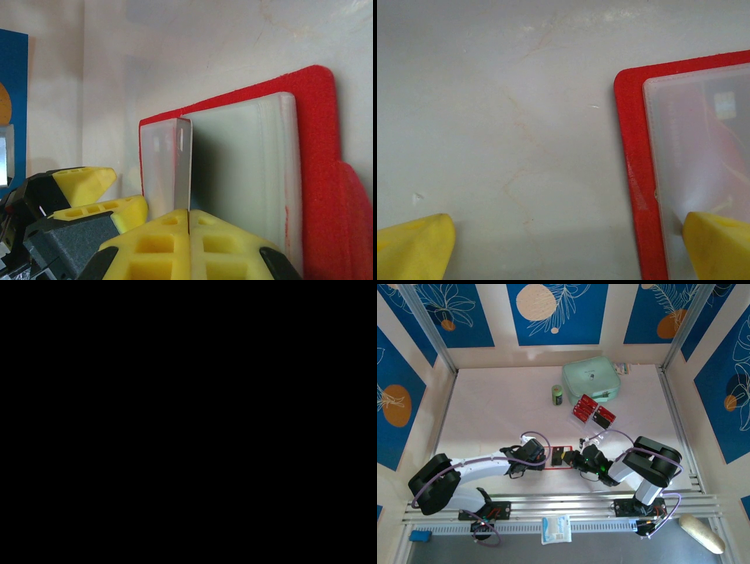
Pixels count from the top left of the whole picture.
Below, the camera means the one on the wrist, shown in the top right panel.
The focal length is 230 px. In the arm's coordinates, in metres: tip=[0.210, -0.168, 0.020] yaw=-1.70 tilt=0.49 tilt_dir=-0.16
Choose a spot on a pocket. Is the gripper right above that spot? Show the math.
Pocket: at (703, 147)
Where the gripper would land: (567, 219)
Error right in the image ~ 0.061 m
Error up in the image ~ 0.031 m
Image right, in the arm's axes = (cos(yaw), sin(yaw)) = (cos(-1.70), sin(-1.70)) = (-0.129, -0.992)
Image up, in the arm's axes = (-sin(yaw), cos(yaw)) = (0.992, -0.129)
Move = error right * image right + error up * image up = 0.061 * (-0.129, -0.992) + 0.031 * (0.992, -0.129) = (0.023, -0.065) m
Target = tip + move = (0.210, -0.168) + (0.023, -0.065) = (0.233, -0.233) m
Length of the move = sqrt(0.023**2 + (-0.065)**2) = 0.069 m
Lined up (within 0.02 m)? 0.069 >= 0.02, so no
